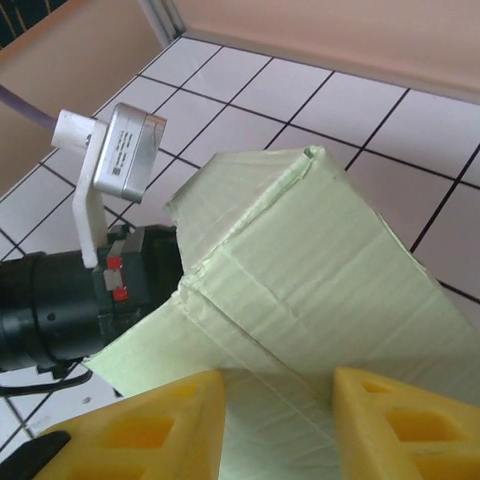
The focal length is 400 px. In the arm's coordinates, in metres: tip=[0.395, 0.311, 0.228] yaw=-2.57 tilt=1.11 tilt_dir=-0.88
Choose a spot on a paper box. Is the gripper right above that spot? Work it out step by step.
Paper box: pixel (300, 285)
Spot straight below the gripper: (278, 389)
Offset right in the picture: about 0.011 m
Offset up in the picture: about 0.015 m
Picture right, in the arm's axes = (cos(yaw), sin(yaw)) = (cos(-2.57), sin(-2.57)) = (-0.841, -0.541)
Picture up, in the arm's axes = (-sin(yaw), cos(yaw)) = (0.541, -0.841)
Move = offset right * picture right + offset up * picture up = 0.011 * (-0.841, -0.541) + 0.015 * (0.541, -0.841) = (-0.001, -0.019) m
Goal = tip + move = (0.395, 0.311) + (-0.001, -0.019) = (0.394, 0.292) m
Distance to move = sqrt((-0.001)^2 + (-0.019)^2) = 0.019 m
Lined up (within 0.02 m)? 0.019 < 0.02, so yes
